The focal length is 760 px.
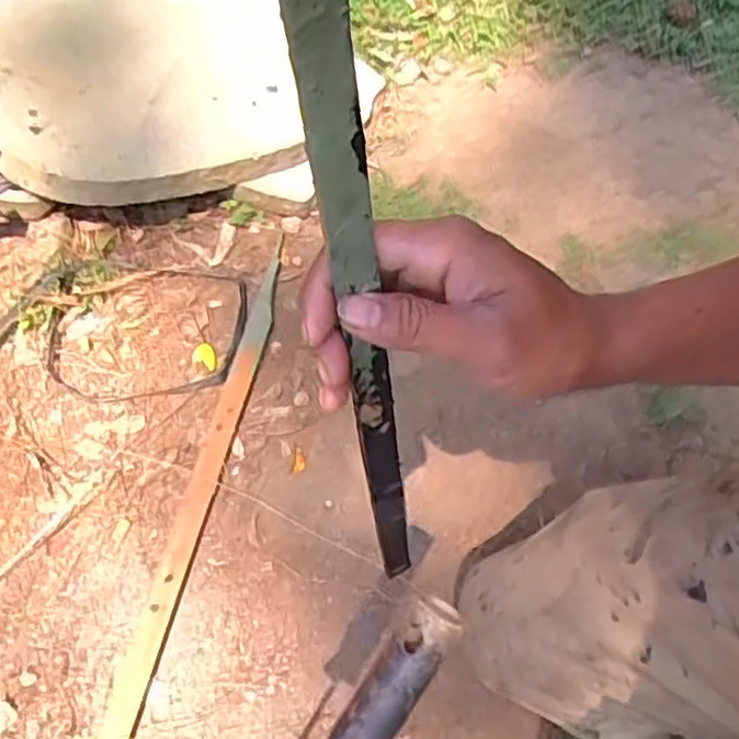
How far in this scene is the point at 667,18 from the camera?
1.326 m

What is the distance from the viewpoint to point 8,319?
89.3 cm

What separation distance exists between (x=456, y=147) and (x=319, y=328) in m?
0.901

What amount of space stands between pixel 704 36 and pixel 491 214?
1.869 feet

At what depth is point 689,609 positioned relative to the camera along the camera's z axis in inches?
20.40

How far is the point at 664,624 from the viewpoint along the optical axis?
526mm

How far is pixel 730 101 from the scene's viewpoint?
1.220 metres

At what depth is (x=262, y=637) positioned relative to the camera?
0.745 meters

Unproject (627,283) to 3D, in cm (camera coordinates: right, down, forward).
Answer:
(34.0, -11.3, 99.9)

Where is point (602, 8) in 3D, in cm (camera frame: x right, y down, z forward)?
(41.2, -63.8, 134.9)

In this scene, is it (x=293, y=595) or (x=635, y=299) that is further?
(x=293, y=595)

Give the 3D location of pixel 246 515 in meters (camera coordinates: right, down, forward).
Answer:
(-0.130, 0.155, 0.805)

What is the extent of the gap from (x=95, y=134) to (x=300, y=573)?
573 mm

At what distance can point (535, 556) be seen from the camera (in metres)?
0.635

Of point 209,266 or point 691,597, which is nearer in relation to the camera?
point 691,597

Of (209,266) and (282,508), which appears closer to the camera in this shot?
(282,508)

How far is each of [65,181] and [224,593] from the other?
0.507 m

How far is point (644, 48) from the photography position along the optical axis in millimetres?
1300

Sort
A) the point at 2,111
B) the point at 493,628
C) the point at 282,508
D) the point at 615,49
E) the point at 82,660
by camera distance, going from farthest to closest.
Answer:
the point at 615,49 → the point at 2,111 → the point at 282,508 → the point at 82,660 → the point at 493,628

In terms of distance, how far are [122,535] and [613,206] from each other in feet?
2.563

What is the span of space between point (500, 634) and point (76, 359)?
572mm

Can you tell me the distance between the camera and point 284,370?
2.965 feet

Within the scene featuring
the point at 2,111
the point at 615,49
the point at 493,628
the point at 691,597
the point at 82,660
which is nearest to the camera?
the point at 691,597
